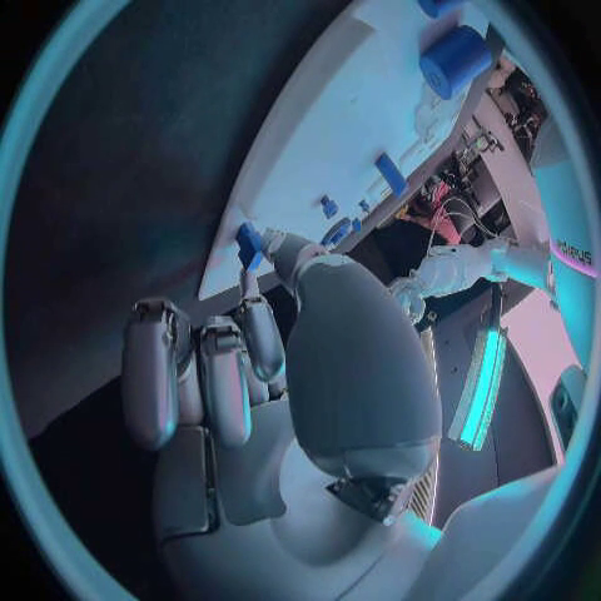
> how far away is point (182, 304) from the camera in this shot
Looks like 6.4 inches.
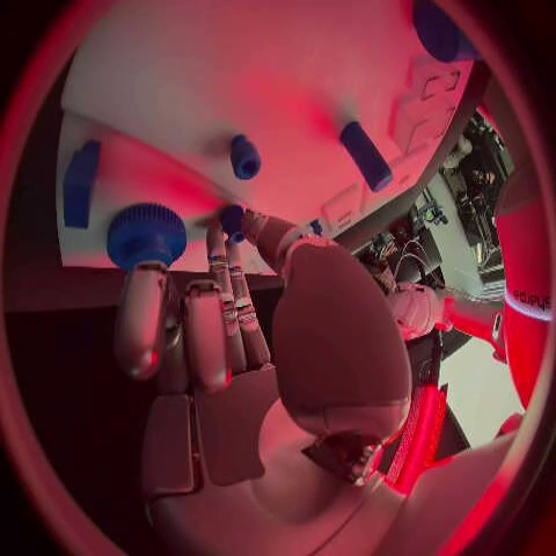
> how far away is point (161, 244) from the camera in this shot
Looks like 3.6 inches.
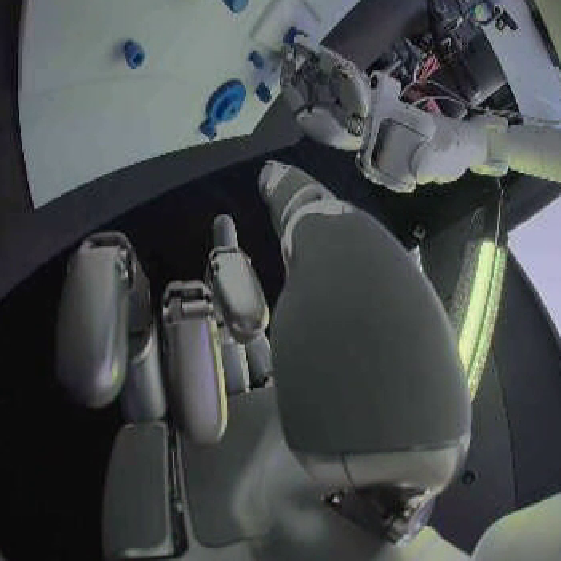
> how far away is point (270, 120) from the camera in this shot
Looks like 17.0 inches.
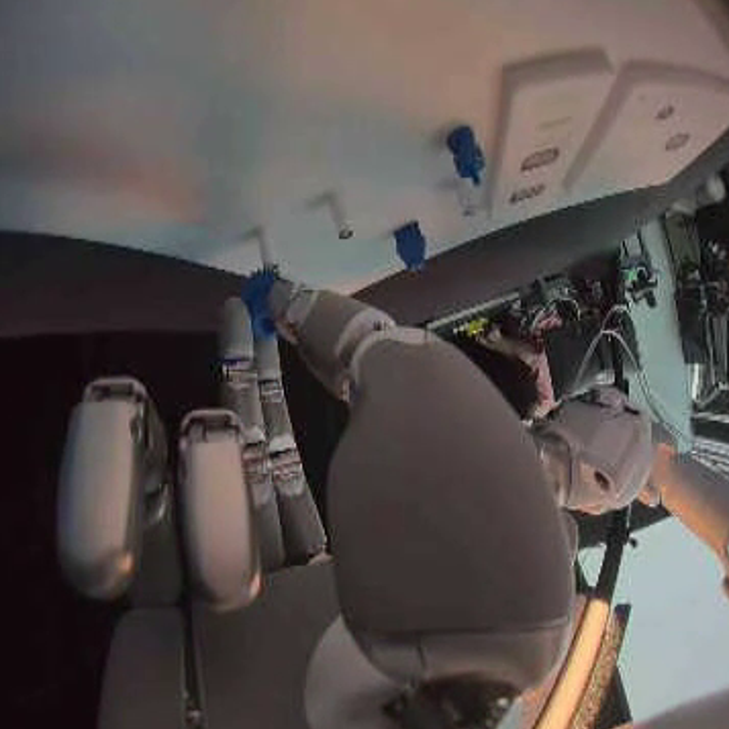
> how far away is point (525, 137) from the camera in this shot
Looks like 4.2 inches.
